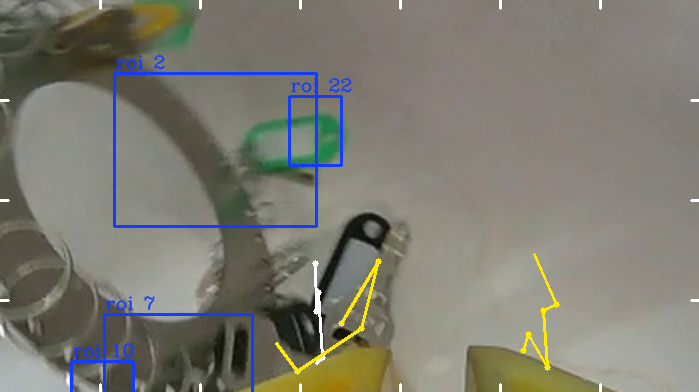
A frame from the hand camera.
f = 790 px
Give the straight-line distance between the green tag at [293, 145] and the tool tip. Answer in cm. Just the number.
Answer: 24.9
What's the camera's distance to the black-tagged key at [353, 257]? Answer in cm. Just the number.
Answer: 30.3
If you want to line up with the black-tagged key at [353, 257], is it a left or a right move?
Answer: left
